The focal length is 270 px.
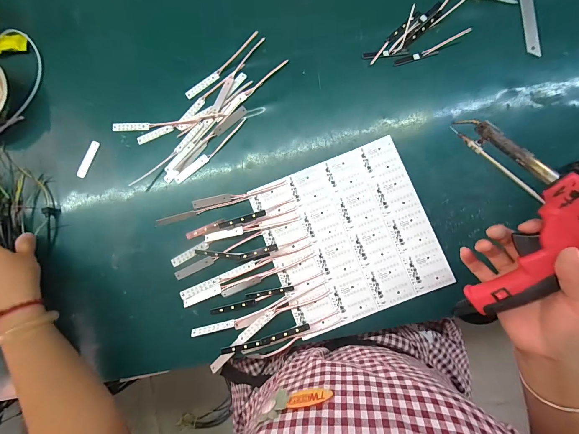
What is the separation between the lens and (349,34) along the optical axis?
420 millimetres

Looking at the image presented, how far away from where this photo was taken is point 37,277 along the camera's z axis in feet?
1.202

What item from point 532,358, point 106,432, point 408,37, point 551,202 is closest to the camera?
point 551,202

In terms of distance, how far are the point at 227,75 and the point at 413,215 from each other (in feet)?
1.155

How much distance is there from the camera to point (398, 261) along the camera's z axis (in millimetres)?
386

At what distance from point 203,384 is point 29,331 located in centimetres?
96.0

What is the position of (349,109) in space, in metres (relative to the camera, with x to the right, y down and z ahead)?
(0.091, -0.163, 0.411)

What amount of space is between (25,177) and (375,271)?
0.559m

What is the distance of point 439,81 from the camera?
0.409 metres

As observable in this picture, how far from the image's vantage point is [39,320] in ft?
1.101

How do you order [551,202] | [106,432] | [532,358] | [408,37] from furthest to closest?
[408,37]
[106,432]
[532,358]
[551,202]

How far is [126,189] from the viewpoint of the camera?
1.361ft

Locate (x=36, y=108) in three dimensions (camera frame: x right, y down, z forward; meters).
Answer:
(-0.409, -0.176, 0.438)

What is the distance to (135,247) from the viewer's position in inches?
16.08

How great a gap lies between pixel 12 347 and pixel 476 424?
18.55 inches

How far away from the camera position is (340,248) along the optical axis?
1.288 ft

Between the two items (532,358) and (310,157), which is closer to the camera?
(532,358)

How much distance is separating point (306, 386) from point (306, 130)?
32.8cm

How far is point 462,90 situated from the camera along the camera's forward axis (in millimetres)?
405

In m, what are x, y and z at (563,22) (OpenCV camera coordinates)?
(0.402, -0.285, 0.397)

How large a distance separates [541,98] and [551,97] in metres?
0.012

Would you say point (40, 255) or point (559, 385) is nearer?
point (559, 385)
